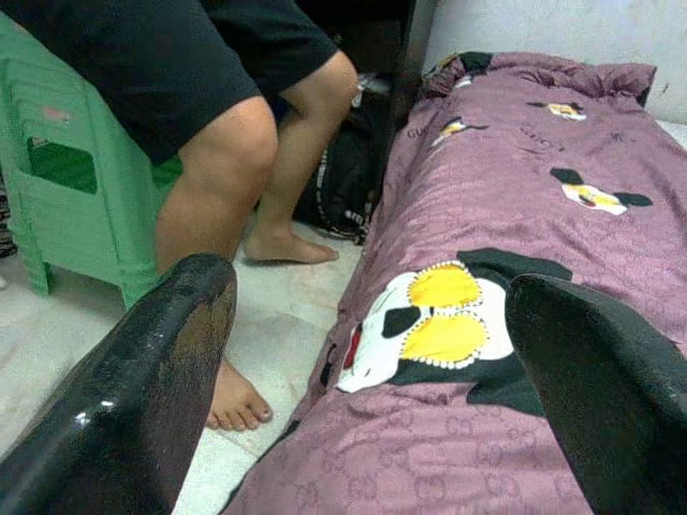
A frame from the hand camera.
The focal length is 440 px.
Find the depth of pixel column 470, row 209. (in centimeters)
roughly 54.4cm

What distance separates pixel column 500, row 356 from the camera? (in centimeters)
roughly 32.2cm

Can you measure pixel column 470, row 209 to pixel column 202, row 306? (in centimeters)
roughly 50.4cm

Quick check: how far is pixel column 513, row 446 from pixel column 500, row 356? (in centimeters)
roughly 8.2cm

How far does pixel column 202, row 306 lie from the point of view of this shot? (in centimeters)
roughly 7.8cm

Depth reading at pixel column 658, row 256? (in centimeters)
roughly 49.3cm

